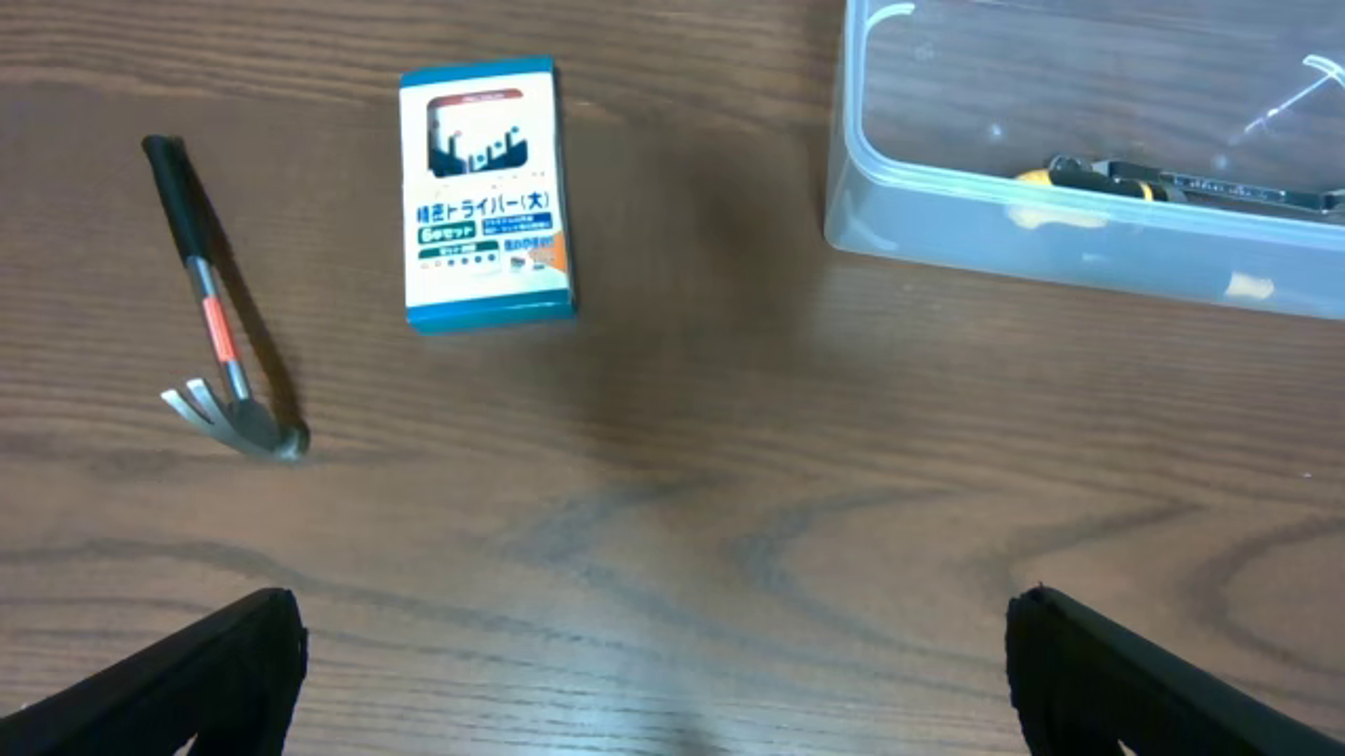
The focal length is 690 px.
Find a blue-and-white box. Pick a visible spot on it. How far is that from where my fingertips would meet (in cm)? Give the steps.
Where the fingertips would meet: at (670, 619), depth: about 9.5 cm
Blue-and-white box: at (484, 185), depth: about 32.6 cm
Ahead = object depth - fingertip depth = 32.6 - 9.5 = 23.1 cm
Right of the fingertips: about -9.2 cm
Down from the fingertips: about -12.6 cm
Straight-line distance = sqrt(ahead^2 + right^2 + down^2) = sqrt(23.1^2 + (-9.2)^2 + (-12.6)^2) = 27.9 cm
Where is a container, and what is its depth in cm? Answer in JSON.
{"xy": [988, 85], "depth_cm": 36.4}
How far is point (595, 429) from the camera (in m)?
0.32
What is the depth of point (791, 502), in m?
0.31
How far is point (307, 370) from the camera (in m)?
0.33
